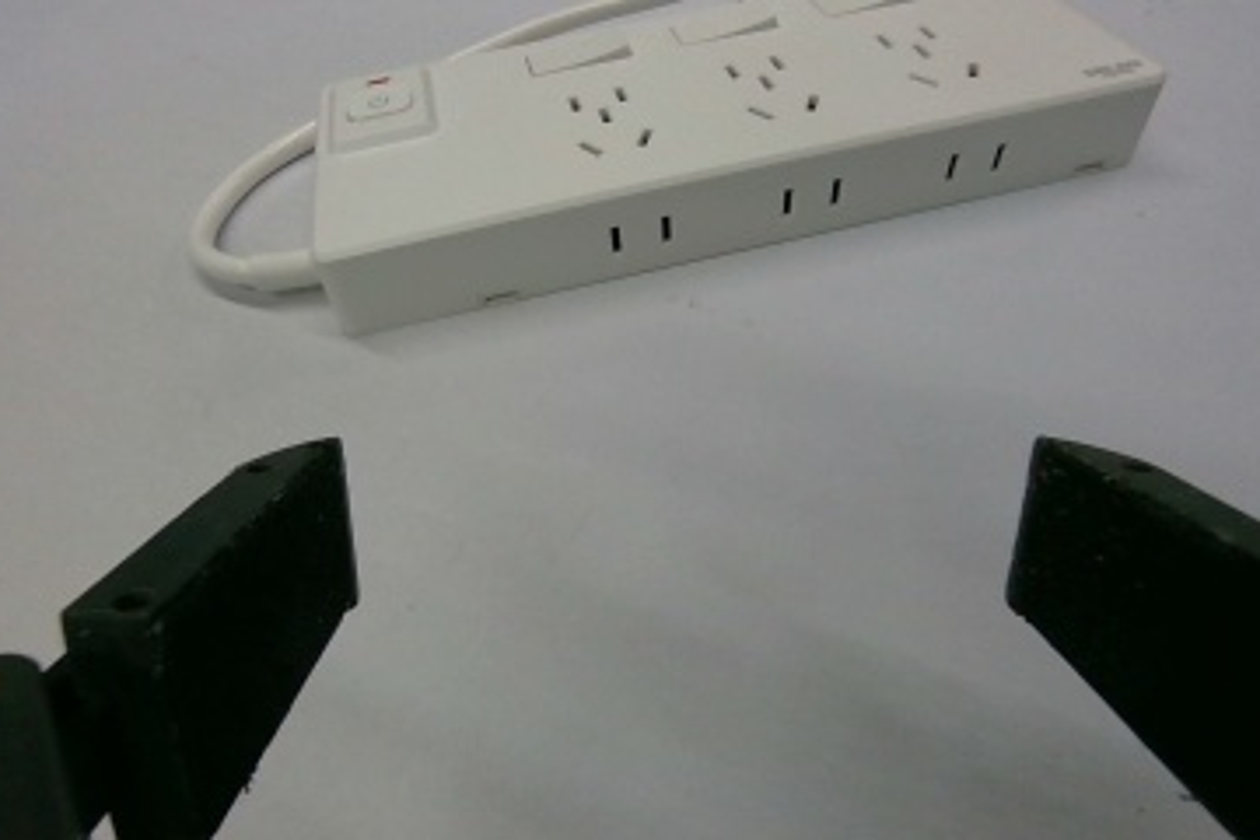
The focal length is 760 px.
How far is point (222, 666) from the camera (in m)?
0.067
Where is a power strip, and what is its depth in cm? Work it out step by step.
Position in the image: (593, 155)
Opposite edges: (317, 214), (1121, 42)
Apparent size = sqrt((1121 - 317)^2 + (214 - 42)^2) = 822 px
Actual size ≈ 20.9 cm
Distance from the camera = focal length * actual size / apparent size = 760 * 20.9 / 822 = 19.3 cm
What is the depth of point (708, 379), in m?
0.168
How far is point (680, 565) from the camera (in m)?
0.140
